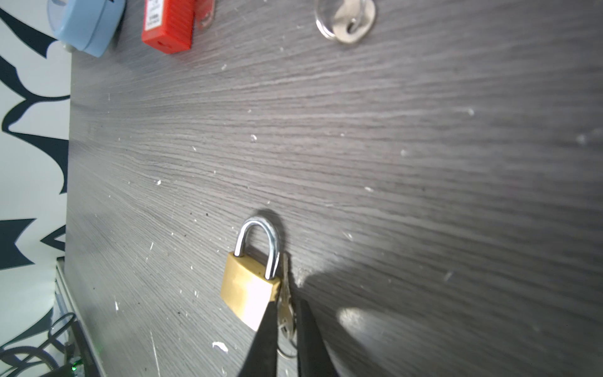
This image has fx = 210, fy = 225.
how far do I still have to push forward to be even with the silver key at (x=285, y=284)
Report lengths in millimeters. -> 12
